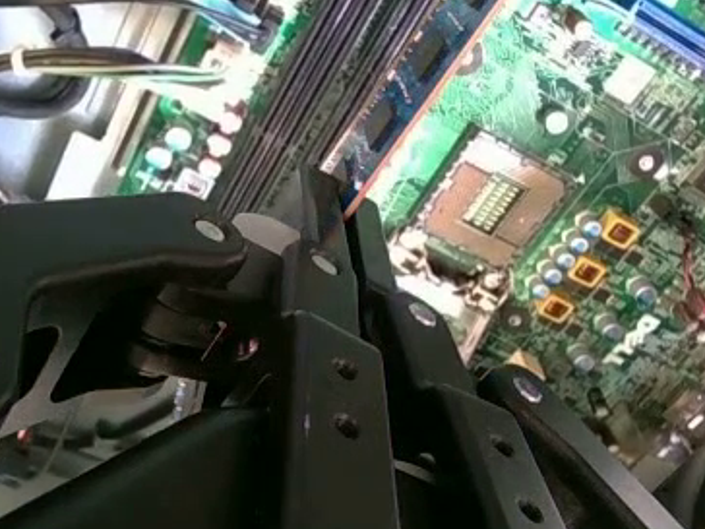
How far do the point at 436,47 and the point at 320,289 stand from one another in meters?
0.070

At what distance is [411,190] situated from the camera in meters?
0.270

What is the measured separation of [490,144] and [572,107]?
0.094ft

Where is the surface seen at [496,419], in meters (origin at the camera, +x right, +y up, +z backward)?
(0.018, -0.020, -0.099)

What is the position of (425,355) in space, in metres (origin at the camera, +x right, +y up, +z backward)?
(0.010, -0.013, -0.113)

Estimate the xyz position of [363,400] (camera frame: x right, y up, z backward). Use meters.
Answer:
(0.001, -0.015, -0.087)

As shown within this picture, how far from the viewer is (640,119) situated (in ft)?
0.858

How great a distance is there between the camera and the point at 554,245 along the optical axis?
0.932ft

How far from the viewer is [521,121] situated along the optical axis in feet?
0.851

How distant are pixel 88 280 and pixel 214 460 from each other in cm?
2.6

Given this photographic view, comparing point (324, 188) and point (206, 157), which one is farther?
point (206, 157)

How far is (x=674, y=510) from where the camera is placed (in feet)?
0.883

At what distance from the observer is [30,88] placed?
10.07 inches

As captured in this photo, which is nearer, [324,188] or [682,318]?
[324,188]

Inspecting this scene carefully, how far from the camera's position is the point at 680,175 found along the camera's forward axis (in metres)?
0.273

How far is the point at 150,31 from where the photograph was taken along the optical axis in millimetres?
246

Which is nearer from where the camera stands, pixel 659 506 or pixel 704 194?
pixel 659 506

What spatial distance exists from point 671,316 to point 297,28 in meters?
0.181

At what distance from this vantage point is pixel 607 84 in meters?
0.254

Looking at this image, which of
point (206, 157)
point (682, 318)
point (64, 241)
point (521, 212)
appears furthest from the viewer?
point (682, 318)

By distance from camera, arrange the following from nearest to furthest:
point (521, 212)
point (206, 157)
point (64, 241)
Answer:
point (64, 241)
point (206, 157)
point (521, 212)

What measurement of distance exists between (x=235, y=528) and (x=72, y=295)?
33 millimetres

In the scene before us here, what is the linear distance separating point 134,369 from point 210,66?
0.135 meters
